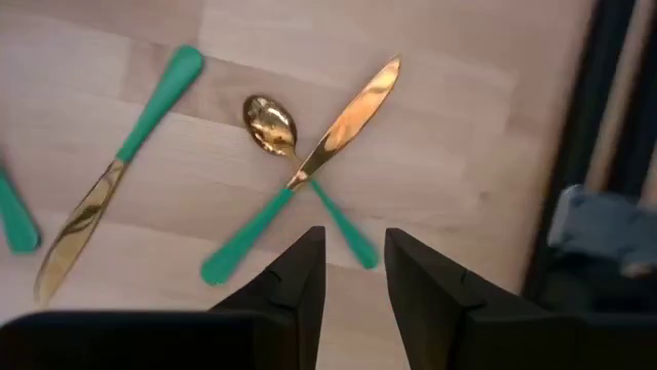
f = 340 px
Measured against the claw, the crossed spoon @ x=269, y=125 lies left.
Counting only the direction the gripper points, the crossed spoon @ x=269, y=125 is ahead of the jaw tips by 0.173 m.
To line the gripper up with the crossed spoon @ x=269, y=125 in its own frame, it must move 0.004 m up.
